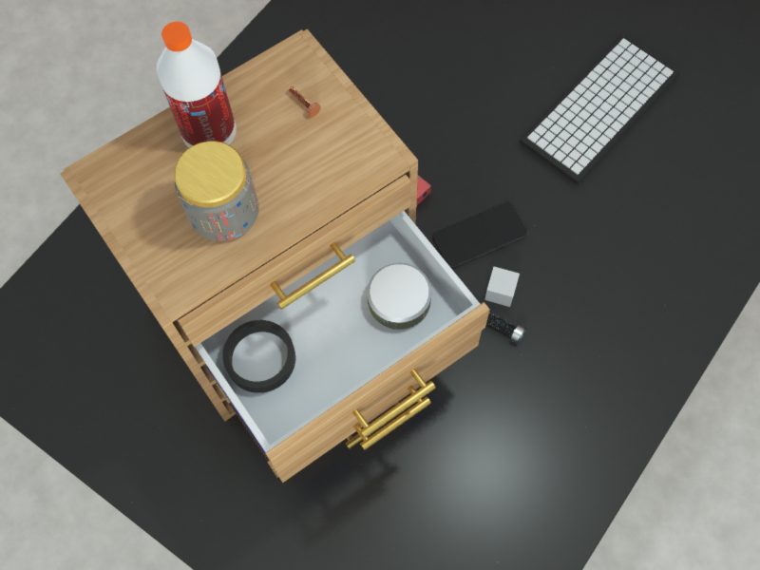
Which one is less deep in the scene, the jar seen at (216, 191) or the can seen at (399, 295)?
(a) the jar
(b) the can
(a) the jar
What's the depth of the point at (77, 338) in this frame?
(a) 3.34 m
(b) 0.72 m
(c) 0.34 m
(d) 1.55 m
(d) 1.55 m
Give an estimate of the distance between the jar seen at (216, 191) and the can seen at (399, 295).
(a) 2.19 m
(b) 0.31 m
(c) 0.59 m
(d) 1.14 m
(b) 0.31 m
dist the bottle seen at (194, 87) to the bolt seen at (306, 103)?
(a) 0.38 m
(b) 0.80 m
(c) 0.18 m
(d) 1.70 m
(c) 0.18 m
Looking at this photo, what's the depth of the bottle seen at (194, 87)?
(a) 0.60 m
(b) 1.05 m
(b) 1.05 m
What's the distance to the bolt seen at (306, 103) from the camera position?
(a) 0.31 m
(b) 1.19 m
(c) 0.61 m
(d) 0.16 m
(b) 1.19 m
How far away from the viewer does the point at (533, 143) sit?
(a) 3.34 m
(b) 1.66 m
(b) 1.66 m
